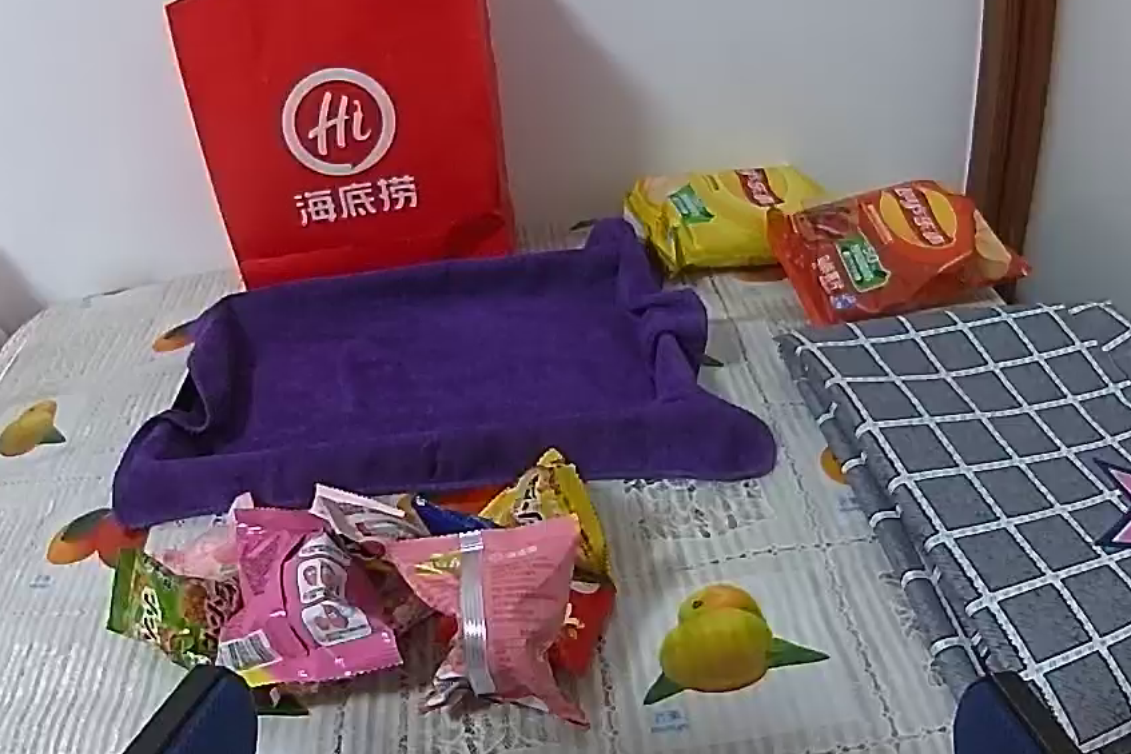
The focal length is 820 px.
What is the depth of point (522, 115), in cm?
67.7
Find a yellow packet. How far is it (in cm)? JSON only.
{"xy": [697, 218], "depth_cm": 61.9}
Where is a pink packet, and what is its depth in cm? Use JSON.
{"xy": [497, 579], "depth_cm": 32.8}
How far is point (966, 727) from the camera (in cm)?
10.4
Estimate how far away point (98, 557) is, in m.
0.434
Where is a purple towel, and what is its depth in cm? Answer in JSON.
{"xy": [430, 375], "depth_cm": 54.9}
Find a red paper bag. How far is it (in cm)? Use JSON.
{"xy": [341, 80], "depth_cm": 52.1}
